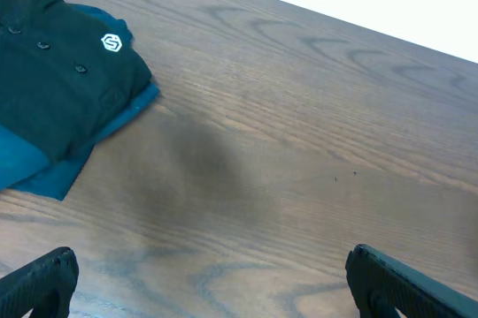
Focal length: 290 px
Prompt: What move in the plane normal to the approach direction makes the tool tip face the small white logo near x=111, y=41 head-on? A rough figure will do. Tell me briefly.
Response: I'd say 0.12 m left and 0.05 m up.

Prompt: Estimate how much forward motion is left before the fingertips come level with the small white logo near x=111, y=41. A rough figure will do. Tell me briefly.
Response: The small white logo near x=111, y=41 is 0.28 m ahead.

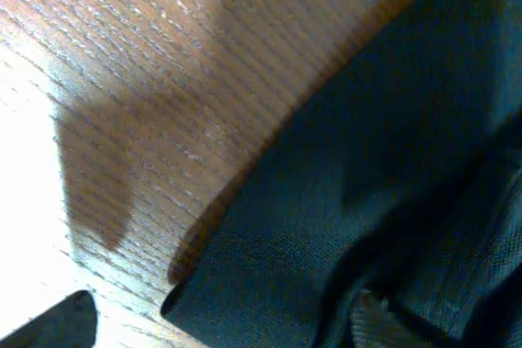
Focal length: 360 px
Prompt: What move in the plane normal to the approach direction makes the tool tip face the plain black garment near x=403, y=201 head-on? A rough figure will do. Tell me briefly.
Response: I'd say 0.06 m right and 0.01 m up.

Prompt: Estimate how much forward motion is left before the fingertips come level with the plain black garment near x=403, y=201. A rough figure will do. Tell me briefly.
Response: The plain black garment near x=403, y=201 is 0.03 m ahead.

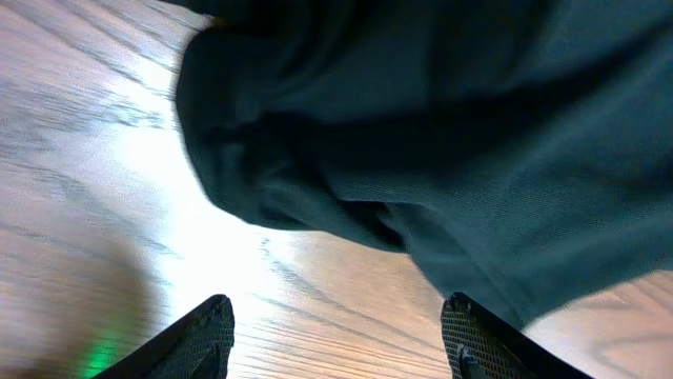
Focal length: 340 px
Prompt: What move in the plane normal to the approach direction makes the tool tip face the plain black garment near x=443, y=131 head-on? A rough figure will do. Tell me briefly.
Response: I'd say 0.05 m right and 0.03 m up.

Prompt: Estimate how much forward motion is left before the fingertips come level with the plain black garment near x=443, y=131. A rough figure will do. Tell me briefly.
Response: The plain black garment near x=443, y=131 is 0.07 m ahead.

